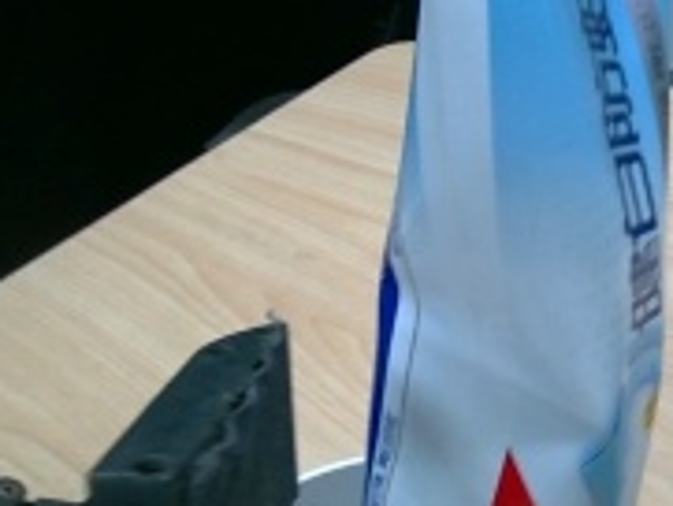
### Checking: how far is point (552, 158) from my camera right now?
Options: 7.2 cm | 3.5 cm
7.2 cm

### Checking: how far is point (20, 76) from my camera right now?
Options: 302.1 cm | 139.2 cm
139.2 cm

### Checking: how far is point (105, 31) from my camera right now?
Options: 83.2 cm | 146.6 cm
146.6 cm

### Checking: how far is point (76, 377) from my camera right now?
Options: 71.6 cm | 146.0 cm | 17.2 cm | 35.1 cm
35.1 cm

